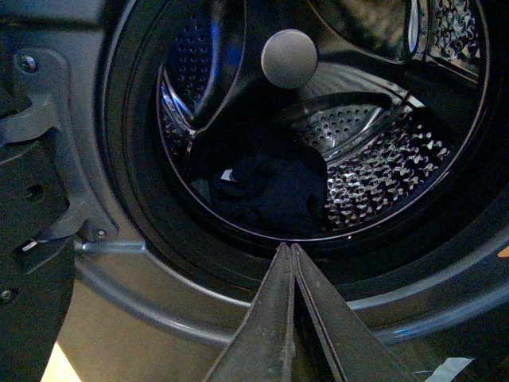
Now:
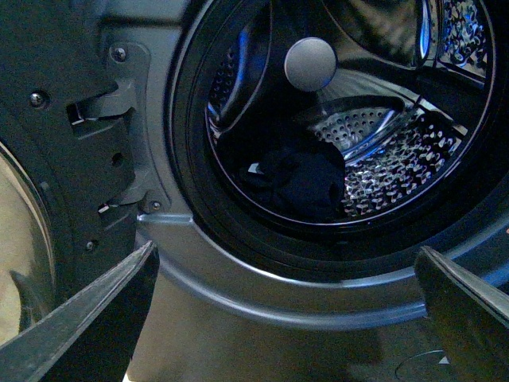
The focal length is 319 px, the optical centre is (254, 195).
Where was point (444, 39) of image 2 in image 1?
[434, 31]
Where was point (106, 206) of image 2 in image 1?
[34, 242]
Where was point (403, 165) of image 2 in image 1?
[390, 167]
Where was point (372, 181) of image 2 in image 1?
[357, 184]
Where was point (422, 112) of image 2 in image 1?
[410, 110]
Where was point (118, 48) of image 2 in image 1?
[26, 57]
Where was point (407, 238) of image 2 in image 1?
[391, 257]
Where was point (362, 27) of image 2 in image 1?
[344, 18]
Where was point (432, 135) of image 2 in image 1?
[420, 136]
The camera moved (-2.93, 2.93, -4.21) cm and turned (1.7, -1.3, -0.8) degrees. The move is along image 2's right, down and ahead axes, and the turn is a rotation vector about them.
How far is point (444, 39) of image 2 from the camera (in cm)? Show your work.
Match in image 1: (434, 31)
Lens distortion: small
Without the rotation = (434, 31) rotated by (-1.7, 1.3, 0.8) degrees = (443, 43)
Parallax in y = 43 - 39 = 4 px, too small to triangulate
Depth by eye ≈ 58.8 cm
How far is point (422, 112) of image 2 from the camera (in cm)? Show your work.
Match in image 1: (410, 110)
Lens distortion: small
Without the rotation = (410, 110) rotated by (-1.7, 1.3, 0.8) degrees = (419, 121)
Parallax in y = 121 - 112 = 9 px, too small to triangulate
Depth by eye ≈ 69.7 cm
